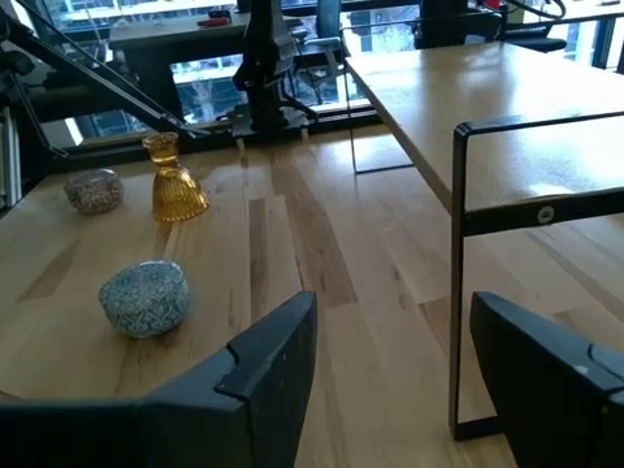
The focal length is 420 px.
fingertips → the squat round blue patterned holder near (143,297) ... 271 mm
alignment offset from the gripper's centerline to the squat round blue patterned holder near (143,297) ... 176 mm left; 100 mm down
